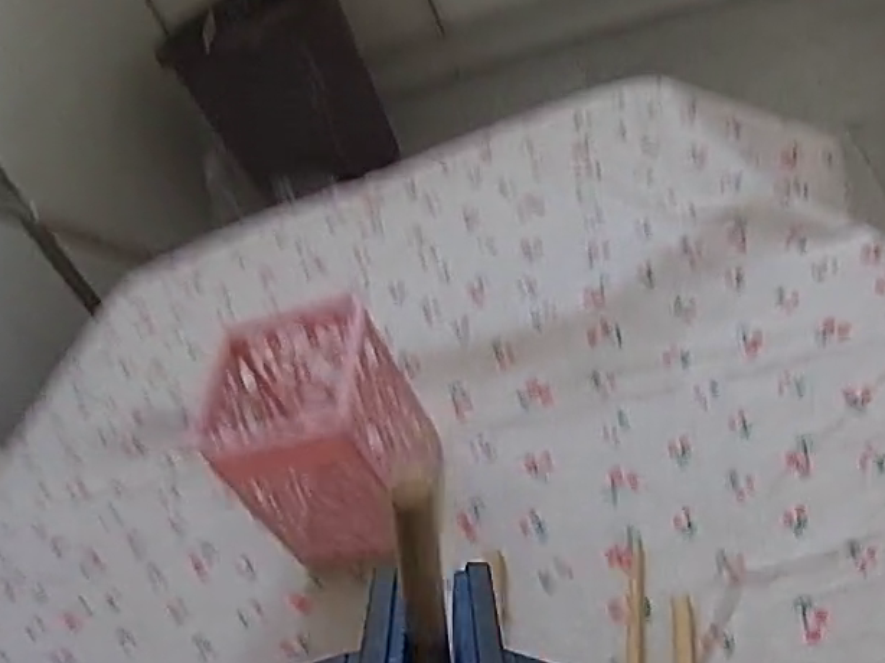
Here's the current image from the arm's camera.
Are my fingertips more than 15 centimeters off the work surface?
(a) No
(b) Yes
(b)

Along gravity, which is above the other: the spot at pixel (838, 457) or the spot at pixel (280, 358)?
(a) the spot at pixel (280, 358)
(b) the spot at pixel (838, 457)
(a)

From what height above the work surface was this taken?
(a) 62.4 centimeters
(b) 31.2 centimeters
(b)

